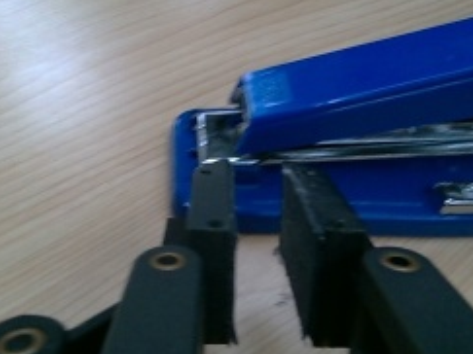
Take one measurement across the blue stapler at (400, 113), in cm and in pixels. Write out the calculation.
True span ≈ 6.2 cm
Opposite edges: (400, 35), (400, 234)
Apparent span = 234 - 35 = 199 px
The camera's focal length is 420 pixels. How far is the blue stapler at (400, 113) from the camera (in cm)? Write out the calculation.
Depth = focal length · true span / apparent span = 420 · 6.2 / 199 = 13.1 cm
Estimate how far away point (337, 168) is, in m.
0.14
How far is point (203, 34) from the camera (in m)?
0.21
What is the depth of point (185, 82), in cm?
18.4
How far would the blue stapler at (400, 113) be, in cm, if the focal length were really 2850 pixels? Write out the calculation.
Depth = focal length · true span / apparent span = 2850 · 6.2 / 199 = 88.8 cm
